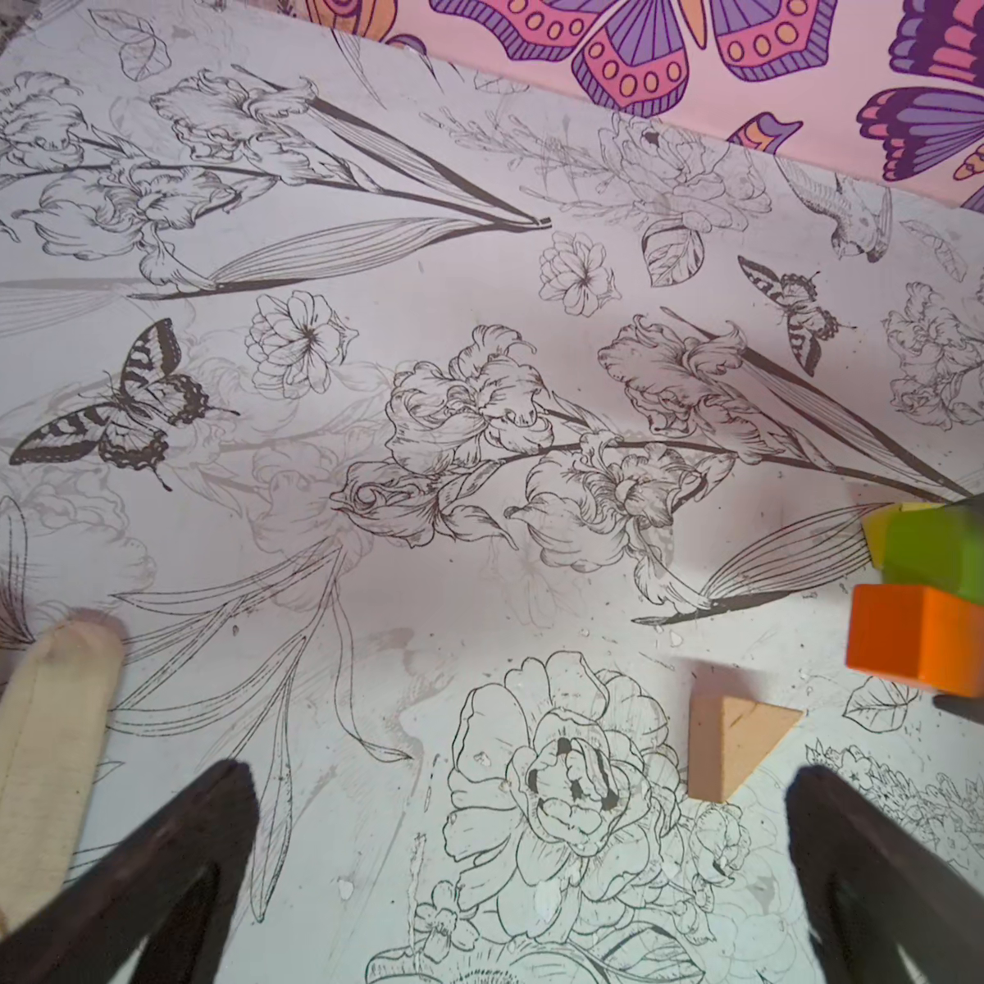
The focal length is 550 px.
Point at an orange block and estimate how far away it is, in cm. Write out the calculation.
Position in the image: (931, 640)
Opposite edges: (941, 690), (961, 599)
Apparent size = sqrt((961 - 941)^2 + (690 - 599)^2) = 93 px
Real size ≈ 2.9 cm
Distance = focal length * real size / apparent size = 550 * 2.9 / 93 = 17.2 cm
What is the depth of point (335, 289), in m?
0.313
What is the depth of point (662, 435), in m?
0.324
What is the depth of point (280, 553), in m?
0.251
